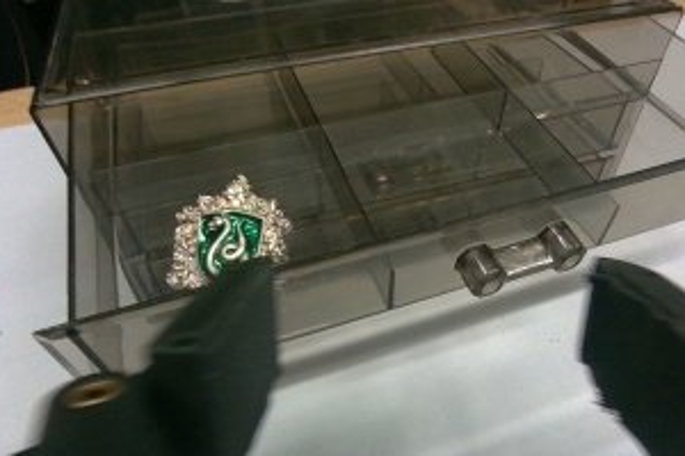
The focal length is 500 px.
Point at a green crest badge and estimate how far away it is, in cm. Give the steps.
Pixel: (234, 231)
Opposite edges: (175, 245), (280, 212)
Apparent size = √((280 - 175)² + (245 - 212)²) = 110 px
Real size ≈ 3.1 cm
Depth = focal length × real size / apparent size = 500 × 3.1 / 110 = 14.1 cm
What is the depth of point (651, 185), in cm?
14.3
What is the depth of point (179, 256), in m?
0.14
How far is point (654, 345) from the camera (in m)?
0.08
